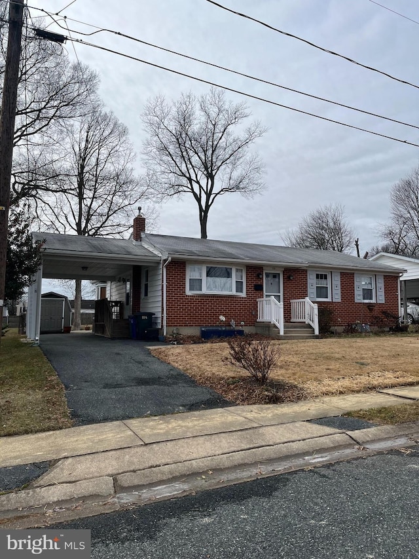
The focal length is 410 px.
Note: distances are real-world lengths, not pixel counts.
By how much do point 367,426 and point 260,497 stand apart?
102 inches

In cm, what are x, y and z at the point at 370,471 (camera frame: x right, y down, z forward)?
(162, 194, 416)

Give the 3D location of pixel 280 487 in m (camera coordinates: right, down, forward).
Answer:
(0.65, 1.91, 3.78)

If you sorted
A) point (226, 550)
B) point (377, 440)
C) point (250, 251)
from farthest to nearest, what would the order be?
point (250, 251)
point (377, 440)
point (226, 550)

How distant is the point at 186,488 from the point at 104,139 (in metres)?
28.6

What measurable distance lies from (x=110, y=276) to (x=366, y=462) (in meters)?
17.5

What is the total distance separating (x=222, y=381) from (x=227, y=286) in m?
8.05

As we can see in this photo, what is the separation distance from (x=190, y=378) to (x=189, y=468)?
426 centimetres

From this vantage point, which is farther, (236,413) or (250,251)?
(250,251)

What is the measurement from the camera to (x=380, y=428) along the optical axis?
18.1 ft

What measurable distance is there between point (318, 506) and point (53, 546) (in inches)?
80.1

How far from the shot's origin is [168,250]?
15.0 metres

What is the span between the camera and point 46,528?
10.1 ft

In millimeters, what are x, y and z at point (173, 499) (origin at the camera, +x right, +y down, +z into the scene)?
(-309, 1904, 3566)

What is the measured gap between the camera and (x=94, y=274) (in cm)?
1972

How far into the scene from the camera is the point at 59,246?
1407 centimetres

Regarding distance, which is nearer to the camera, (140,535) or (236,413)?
(140,535)

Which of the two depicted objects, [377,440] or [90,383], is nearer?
[377,440]

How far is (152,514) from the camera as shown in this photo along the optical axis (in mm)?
3289

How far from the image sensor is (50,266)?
53.0 feet

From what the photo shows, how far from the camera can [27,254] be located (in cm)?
1077

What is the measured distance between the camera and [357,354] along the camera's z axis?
1116 cm

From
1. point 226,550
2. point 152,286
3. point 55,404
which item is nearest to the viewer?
point 226,550
